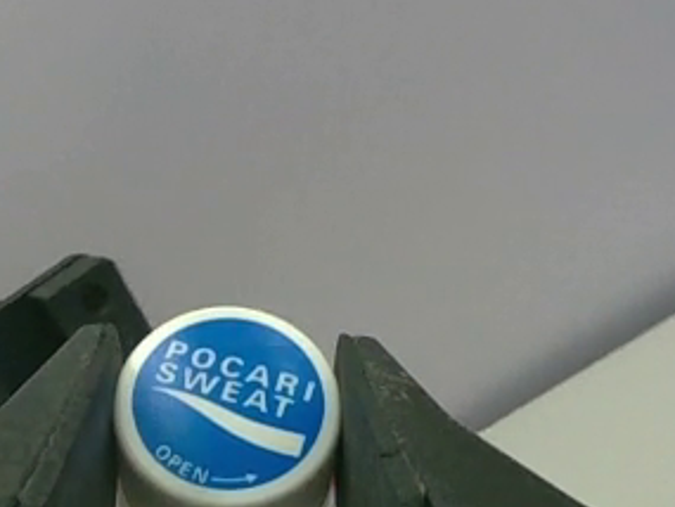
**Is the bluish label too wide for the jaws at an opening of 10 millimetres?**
Yes.

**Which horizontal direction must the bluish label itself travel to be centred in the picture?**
Right.

